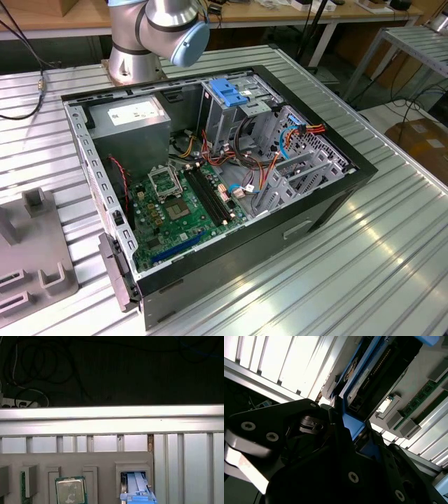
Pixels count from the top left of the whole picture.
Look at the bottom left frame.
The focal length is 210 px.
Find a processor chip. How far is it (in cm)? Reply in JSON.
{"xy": [70, 492], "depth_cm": 25.6}
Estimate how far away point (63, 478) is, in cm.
25.7
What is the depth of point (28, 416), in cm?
27.3
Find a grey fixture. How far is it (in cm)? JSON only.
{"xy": [52, 464], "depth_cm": 26.5}
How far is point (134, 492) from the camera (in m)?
0.16
